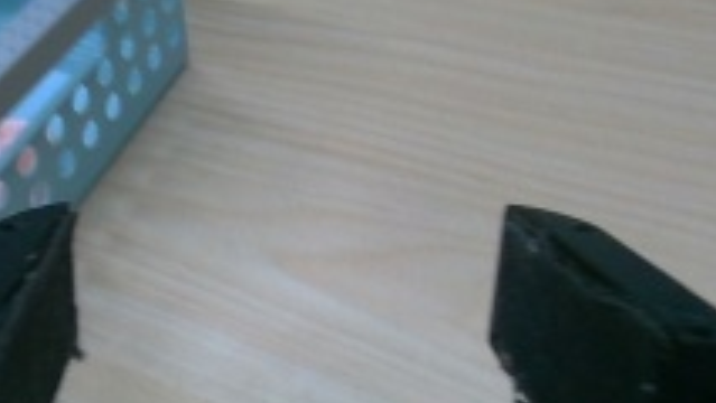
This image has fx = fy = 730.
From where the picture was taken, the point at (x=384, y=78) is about 296 mm away.
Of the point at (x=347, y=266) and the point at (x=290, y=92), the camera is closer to the point at (x=347, y=266).
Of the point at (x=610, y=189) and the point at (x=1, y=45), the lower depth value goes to the point at (x=1, y=45).
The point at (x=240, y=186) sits 254 mm from the camera.
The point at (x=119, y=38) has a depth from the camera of 236 mm.
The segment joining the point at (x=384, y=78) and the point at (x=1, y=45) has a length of 160 mm.
